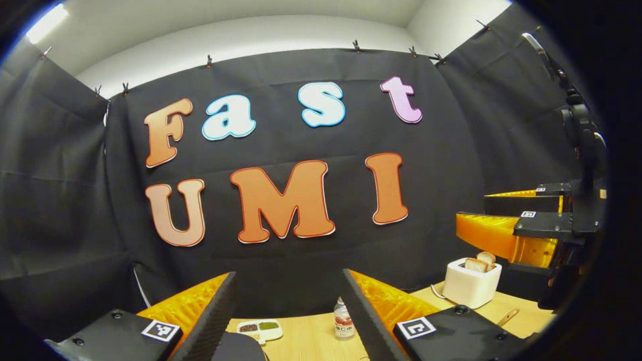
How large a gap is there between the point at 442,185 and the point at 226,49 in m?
1.490

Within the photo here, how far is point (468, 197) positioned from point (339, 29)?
1.447m

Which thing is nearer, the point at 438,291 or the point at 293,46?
the point at 438,291

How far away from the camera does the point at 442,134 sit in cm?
82.0

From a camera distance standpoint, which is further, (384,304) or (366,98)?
(366,98)

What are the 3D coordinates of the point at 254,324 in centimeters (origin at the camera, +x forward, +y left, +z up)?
(62.2, 22.5, -63.6)

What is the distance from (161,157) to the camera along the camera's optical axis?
2.504ft

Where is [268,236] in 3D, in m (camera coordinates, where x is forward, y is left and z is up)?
(0.740, 0.188, -0.235)

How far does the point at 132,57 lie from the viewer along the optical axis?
3.014ft

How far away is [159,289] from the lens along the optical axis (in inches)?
29.14

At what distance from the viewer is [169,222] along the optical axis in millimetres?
734

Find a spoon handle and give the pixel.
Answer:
(508, 317)

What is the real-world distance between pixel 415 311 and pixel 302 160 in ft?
2.422

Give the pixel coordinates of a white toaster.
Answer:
(472, 278)

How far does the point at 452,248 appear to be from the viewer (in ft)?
2.361

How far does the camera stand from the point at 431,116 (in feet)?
2.778

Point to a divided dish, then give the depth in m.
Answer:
[259, 328], 0.594 m

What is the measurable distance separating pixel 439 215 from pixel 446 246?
0.149 m

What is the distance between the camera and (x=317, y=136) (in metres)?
0.821

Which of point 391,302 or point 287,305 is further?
point 287,305
